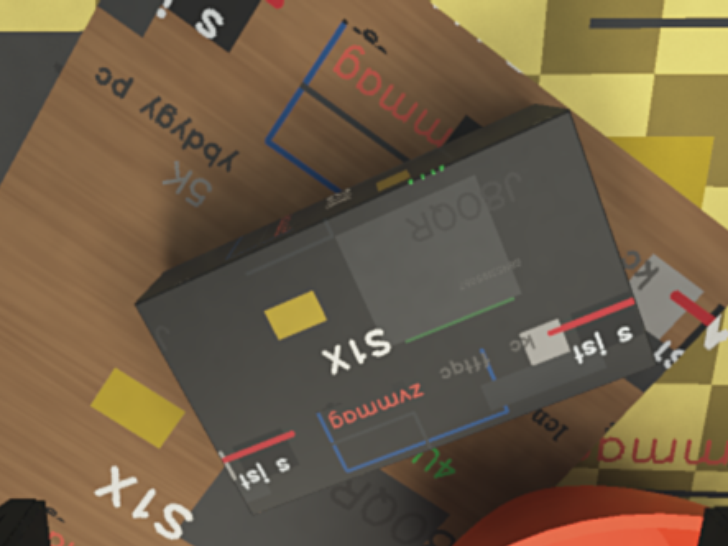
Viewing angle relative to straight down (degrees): 16
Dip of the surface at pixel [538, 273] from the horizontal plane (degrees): 0
